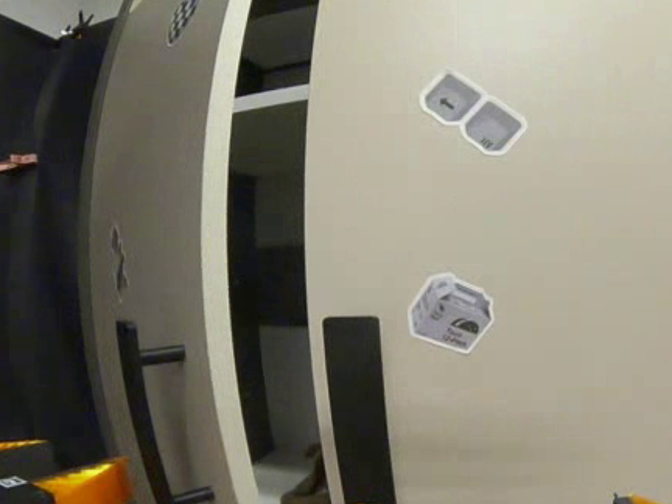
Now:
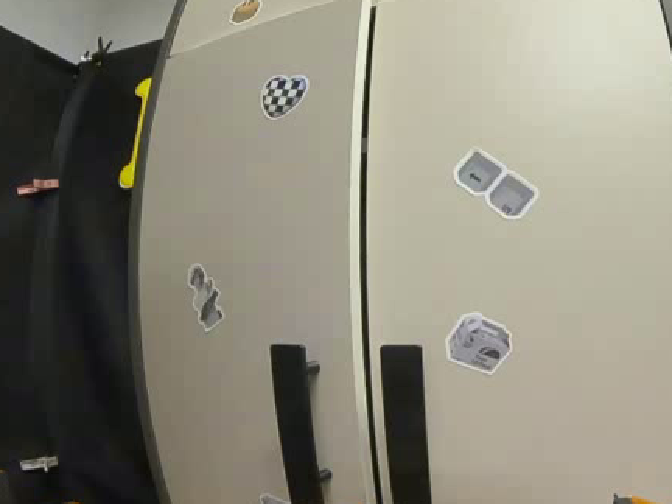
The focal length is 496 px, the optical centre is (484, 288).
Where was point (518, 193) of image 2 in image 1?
[501, 124]
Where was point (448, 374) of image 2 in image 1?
[412, 350]
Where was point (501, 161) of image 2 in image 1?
[480, 85]
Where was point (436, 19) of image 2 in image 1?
out of view
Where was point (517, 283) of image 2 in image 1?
[499, 237]
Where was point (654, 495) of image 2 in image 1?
[655, 492]
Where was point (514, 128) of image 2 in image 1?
[497, 61]
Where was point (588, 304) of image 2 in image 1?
[585, 261]
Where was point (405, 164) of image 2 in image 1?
[369, 101]
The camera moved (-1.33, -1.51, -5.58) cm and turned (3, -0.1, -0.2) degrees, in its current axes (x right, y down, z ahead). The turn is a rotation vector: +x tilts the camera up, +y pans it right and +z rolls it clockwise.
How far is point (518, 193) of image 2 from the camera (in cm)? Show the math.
Match in image 1: (501, 124)
Lens distortion: too large to triangulate
Depth ≈ 34.3 cm
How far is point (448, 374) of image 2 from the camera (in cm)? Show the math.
Match in image 1: (412, 350)
Lens distortion: too large to triangulate
Depth ≈ 34.0 cm
